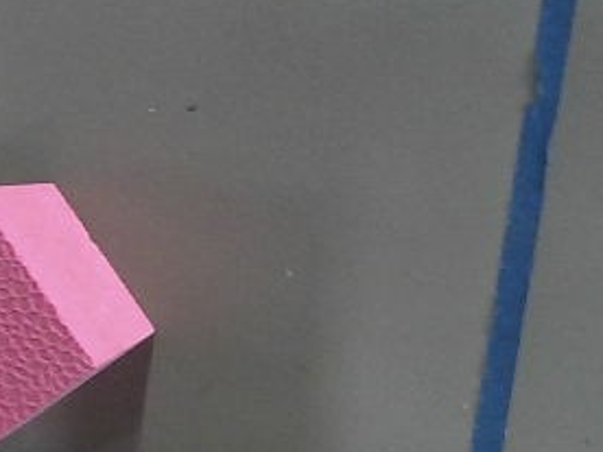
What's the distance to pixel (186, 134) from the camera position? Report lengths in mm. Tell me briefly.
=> The depth is 328 millimetres.
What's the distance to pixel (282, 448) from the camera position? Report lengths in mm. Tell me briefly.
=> The depth is 329 millimetres.
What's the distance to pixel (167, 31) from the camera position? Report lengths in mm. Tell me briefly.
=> The depth is 327 millimetres.
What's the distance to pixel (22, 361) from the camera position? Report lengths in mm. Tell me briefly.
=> The depth is 275 millimetres.
